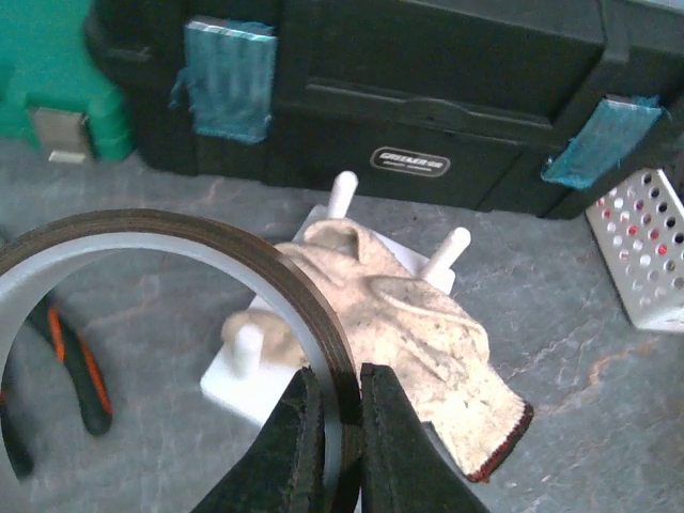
Distance of the spot at pixel (x=112, y=321) from the lens, in millimetres?
264 mm
Where along the depth axis is the spot at pixel (x=652, y=152), counting from the camera, in millimetres?
298 mm
is the spot at pixel (x=281, y=219) behind the spot at pixel (x=158, y=409) depth-wise
Yes or no?
yes
What's the range from the camera to the spot at pixel (x=39, y=289), in millimetres?
101 mm
Determine the distance from the spot at pixel (x=112, y=321) to the spot at pixel (x=142, y=460). Answer in millimetres.
89 mm
How far back from the lens is the spot at pixel (x=527, y=61), in millimetres?
249 mm
What's the distance from my viewpoint to the spot at pixel (x=142, y=460), in millimetres?
227 mm
